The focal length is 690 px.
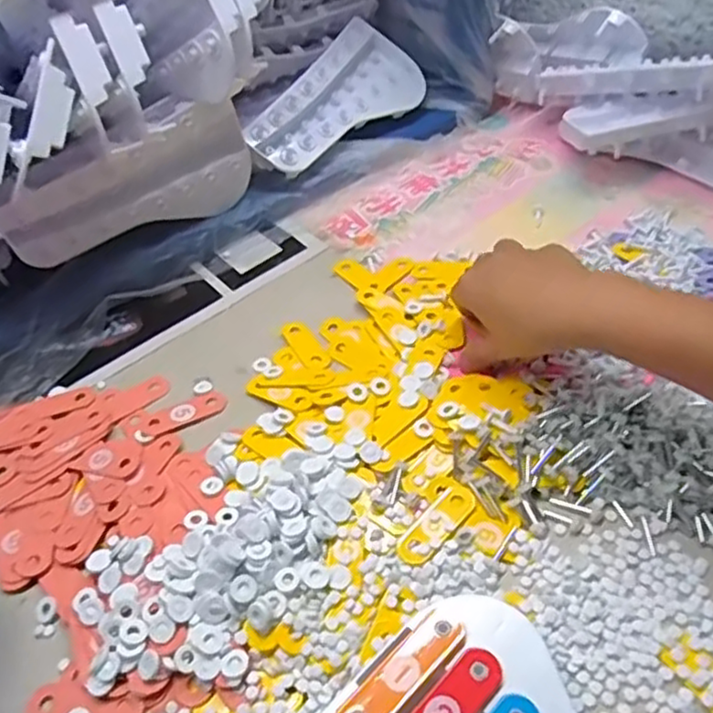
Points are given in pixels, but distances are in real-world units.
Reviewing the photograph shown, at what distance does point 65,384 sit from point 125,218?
163mm

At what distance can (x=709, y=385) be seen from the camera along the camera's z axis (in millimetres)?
389

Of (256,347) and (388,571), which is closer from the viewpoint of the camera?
(388,571)

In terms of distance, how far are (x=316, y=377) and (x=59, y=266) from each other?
261mm

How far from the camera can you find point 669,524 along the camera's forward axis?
0.444 metres

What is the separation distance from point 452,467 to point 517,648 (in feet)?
0.448

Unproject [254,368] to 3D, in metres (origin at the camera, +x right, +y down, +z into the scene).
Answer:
(-0.086, 0.010, 0.576)

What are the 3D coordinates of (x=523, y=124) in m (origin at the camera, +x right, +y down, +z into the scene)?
(0.198, -0.275, 0.815)

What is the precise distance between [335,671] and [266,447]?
17.0 cm

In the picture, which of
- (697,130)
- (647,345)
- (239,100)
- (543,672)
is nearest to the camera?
(543,672)

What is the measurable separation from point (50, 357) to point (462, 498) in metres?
0.382

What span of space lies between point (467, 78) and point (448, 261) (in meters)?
0.283

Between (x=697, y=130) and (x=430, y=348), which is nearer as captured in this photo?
(x=430, y=348)

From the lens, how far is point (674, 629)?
39.8 centimetres

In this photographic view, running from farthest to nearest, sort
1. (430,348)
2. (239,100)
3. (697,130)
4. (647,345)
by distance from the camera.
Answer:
(239,100) > (697,130) > (430,348) > (647,345)

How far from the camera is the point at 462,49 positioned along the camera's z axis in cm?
78.2

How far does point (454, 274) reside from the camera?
24.91 inches

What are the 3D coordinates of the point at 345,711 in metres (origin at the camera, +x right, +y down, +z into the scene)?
(-0.006, 0.183, 0.354)

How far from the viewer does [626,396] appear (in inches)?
19.03

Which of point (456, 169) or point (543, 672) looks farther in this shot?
point (456, 169)

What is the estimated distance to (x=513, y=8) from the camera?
35.24 inches

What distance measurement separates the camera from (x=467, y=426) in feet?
1.585

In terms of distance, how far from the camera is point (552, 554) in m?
0.436
